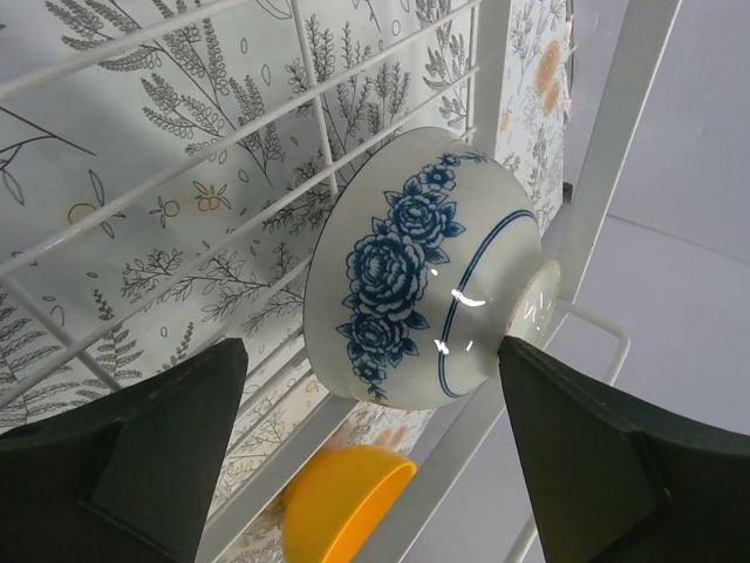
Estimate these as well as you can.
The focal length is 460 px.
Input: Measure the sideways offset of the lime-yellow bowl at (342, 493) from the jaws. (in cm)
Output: left 1.9
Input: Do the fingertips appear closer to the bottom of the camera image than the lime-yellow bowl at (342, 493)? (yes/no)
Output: No
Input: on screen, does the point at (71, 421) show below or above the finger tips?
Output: Below
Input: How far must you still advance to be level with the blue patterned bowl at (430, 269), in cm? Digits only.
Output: 0.8
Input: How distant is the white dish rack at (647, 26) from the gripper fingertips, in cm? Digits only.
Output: 12.8
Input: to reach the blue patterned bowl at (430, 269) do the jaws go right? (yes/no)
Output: Yes
